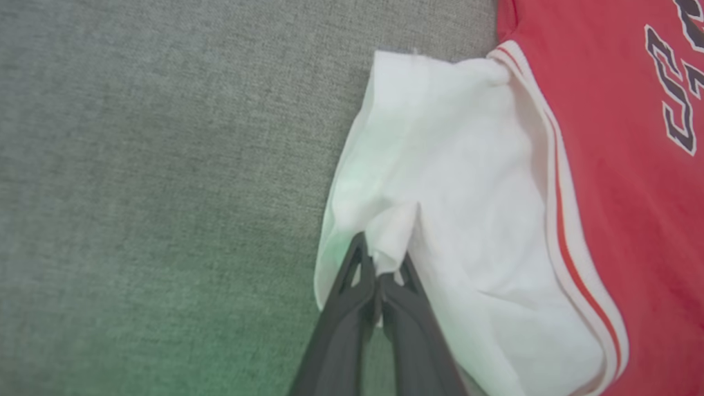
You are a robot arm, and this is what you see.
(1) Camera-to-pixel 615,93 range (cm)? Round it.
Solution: 14cm
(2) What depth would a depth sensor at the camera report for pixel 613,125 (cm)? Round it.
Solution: 14cm
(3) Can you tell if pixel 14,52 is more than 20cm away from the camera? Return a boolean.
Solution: false
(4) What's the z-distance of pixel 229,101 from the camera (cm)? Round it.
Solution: 12cm
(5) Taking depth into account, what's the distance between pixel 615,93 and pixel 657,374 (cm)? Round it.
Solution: 12cm
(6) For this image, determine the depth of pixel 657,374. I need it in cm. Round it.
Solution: 12cm
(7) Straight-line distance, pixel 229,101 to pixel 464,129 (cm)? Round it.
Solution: 8cm
